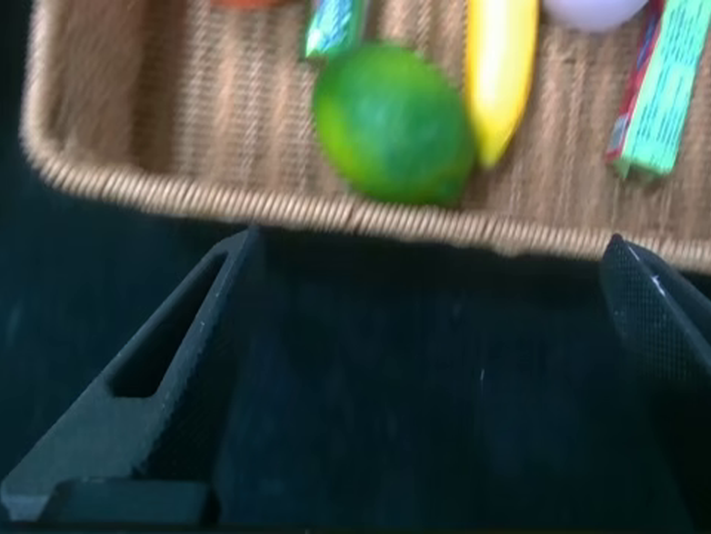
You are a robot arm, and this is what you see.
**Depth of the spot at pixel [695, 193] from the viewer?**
247mm

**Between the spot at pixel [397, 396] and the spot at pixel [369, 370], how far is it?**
21mm

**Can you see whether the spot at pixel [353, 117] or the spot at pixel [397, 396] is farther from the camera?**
the spot at pixel [397, 396]

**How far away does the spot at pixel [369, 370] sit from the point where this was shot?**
262mm

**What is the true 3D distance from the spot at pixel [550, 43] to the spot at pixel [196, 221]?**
213mm

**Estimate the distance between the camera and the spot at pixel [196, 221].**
266mm

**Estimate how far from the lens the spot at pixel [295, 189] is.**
260mm

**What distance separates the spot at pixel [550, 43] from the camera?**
251mm

